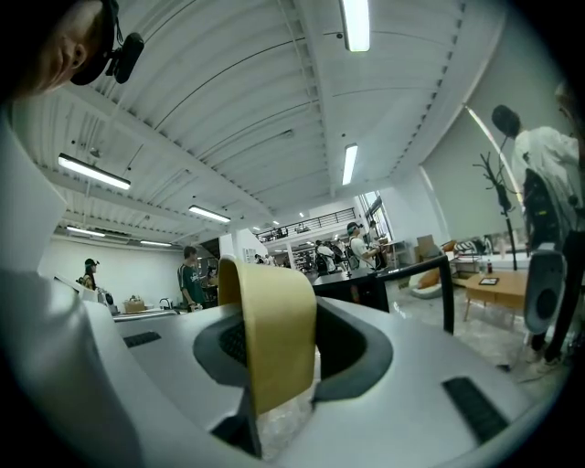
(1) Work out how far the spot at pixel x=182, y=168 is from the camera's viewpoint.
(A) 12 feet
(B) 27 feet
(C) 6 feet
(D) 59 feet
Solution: C
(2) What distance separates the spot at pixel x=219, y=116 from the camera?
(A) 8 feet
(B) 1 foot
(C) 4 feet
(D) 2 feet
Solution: C
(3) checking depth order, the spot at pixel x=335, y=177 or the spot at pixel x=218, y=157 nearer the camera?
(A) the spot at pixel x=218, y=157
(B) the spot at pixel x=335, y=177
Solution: A
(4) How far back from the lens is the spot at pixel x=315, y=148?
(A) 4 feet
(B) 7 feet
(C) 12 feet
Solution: B
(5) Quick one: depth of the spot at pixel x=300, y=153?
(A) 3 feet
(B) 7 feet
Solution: B
